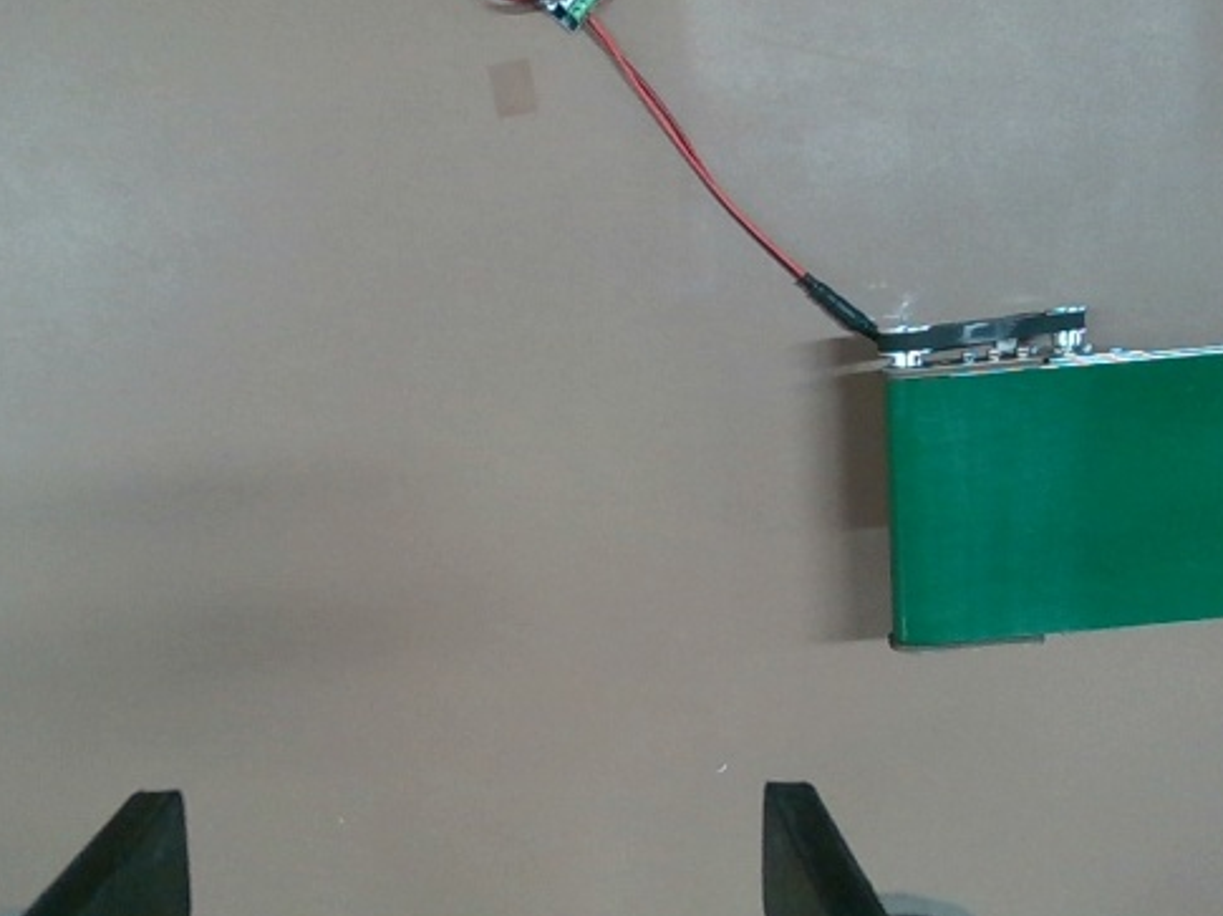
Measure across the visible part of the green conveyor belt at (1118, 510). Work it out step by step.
True size ≈ 15.0 cm
Edges: (1104, 354), (1129, 625)
Size in pixels = √((1129 − 1104)² + (625 − 354)²) = 272 px
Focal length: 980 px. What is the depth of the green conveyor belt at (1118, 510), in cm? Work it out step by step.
Depth = focal length × true size ÷ size in pixels = 980 × 15.0 ÷ 272 = 54.0 cm
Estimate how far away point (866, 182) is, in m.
0.560
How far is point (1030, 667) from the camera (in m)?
0.610
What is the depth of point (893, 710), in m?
0.616
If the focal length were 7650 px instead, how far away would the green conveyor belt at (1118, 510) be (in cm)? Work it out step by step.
Depth = focal length × true size ÷ size in pixels = 7650 × 15.0 ÷ 272 = 421.9 cm
